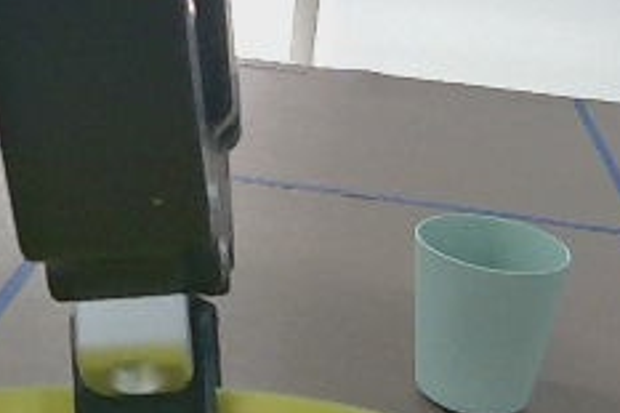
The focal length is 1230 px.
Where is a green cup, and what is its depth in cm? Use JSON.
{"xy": [488, 273], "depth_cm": 59.2}
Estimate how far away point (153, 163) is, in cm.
17.8
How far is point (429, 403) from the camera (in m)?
0.630
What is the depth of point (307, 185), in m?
0.950
